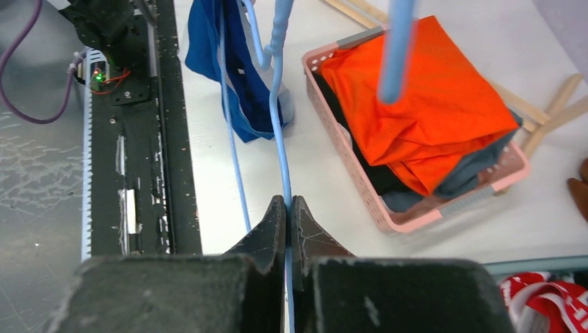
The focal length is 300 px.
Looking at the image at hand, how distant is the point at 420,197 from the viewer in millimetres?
429

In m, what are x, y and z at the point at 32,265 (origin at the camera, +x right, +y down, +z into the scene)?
(-0.378, 0.142, 0.431)

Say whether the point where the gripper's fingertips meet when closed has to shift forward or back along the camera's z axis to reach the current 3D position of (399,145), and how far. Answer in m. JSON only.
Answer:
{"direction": "forward", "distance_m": 0.249}

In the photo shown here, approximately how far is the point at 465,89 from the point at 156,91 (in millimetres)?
491

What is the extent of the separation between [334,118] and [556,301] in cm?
31.7

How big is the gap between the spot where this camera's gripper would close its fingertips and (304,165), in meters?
0.334

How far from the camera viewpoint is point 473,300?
0.031 m

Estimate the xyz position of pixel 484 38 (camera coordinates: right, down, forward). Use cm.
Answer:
(36.4, -24.5, 56.4)

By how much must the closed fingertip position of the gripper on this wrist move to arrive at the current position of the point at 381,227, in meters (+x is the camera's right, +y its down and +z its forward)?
(0.128, 0.068, 0.278)

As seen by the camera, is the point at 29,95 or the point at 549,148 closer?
the point at 549,148

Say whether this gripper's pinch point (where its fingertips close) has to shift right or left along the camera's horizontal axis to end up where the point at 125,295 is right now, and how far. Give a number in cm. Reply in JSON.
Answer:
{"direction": "left", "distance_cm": 1.6}

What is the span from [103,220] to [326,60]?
1.381 ft

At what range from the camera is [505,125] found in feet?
1.212

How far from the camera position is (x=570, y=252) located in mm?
431

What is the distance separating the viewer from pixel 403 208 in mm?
413

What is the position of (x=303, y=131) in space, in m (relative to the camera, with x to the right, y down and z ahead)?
(0.018, -0.060, 0.503)

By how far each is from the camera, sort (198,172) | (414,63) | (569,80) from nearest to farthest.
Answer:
(414,63)
(198,172)
(569,80)

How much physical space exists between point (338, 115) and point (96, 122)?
0.409m

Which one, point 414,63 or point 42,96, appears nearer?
point 414,63

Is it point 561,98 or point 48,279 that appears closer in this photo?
point 48,279

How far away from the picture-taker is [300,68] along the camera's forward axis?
0.546 metres

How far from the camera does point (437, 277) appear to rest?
0.033 metres

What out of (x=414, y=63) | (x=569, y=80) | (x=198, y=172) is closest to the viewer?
(x=414, y=63)

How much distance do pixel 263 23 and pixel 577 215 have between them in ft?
2.023

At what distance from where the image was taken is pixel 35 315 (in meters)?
0.409

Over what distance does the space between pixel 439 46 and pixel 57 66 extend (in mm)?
660

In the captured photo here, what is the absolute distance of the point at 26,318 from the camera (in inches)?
16.04
